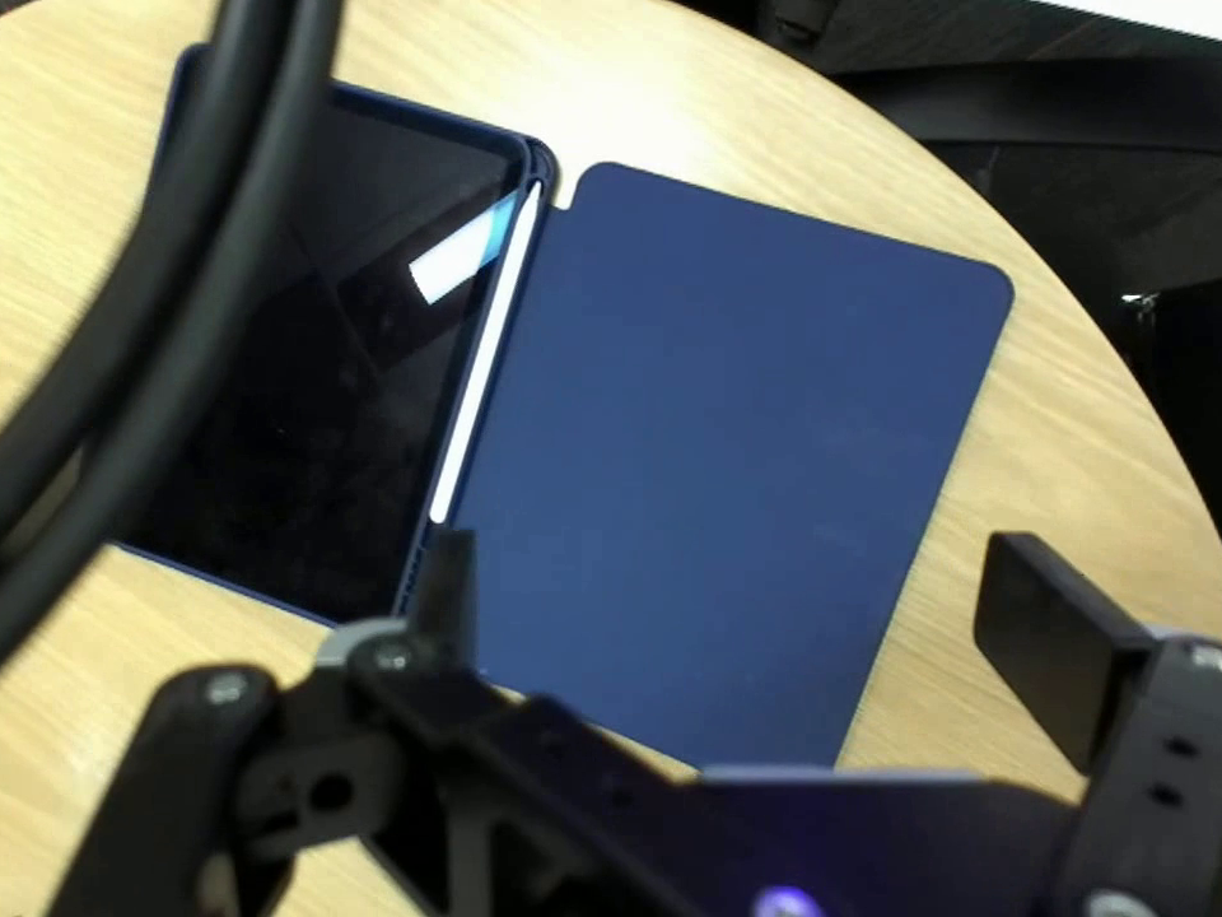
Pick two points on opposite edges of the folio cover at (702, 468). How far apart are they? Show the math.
True size ≈ 20.5 cm
Opposite edges: (490, 398), (919, 541)
Size in pixels = sqrt((919 - 490)^2 + (541 - 398)^2) = 452 px
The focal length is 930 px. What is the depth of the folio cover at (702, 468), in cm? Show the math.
Depth = focal length * true size / size in pixels = 930 * 20.5 / 452 = 42.2 cm
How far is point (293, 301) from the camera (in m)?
0.452
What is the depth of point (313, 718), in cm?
11.2
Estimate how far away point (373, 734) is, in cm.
11.1
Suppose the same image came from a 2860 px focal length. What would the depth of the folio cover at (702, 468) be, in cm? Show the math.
Depth = focal length * true size / size in pixels = 2860 * 20.5 / 452 = 129.7 cm
